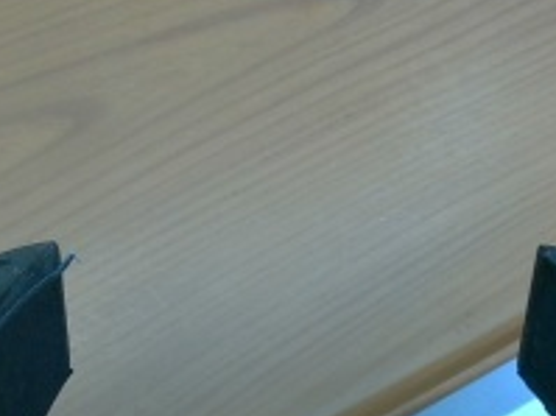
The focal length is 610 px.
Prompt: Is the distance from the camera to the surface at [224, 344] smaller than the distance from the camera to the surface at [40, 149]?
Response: Yes.

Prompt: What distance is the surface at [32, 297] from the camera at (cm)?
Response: Depth: 8.1 centimetres.

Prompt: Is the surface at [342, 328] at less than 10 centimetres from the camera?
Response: No.

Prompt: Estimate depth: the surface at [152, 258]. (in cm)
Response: Around 15.7 centimetres.

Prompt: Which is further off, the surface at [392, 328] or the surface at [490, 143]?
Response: The surface at [490, 143] is farther.

